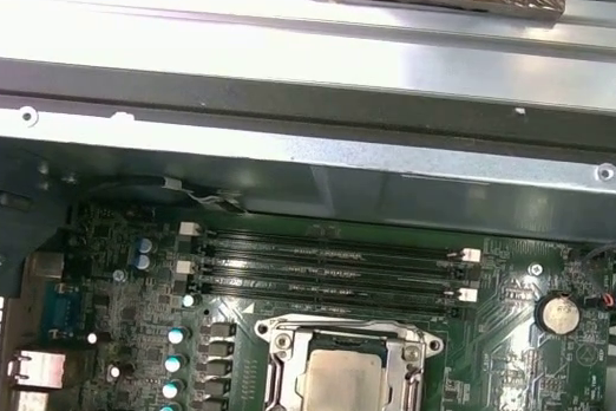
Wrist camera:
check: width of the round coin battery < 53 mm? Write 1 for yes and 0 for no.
1
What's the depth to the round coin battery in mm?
251 mm, roughly.
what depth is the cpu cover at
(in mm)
250 mm.
